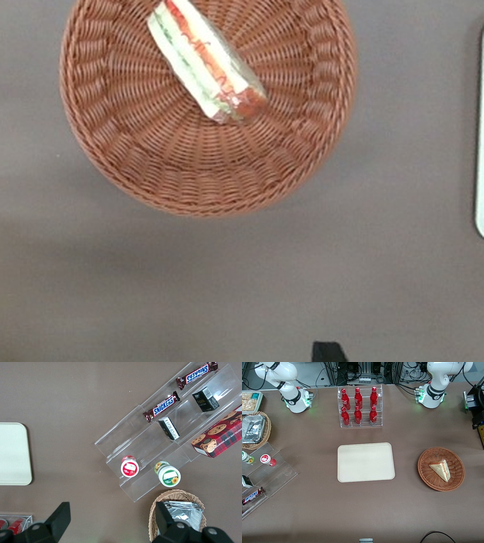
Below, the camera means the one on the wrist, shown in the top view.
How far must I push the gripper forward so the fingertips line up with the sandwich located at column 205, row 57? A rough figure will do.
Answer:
around 14 inches
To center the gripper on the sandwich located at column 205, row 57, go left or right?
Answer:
right
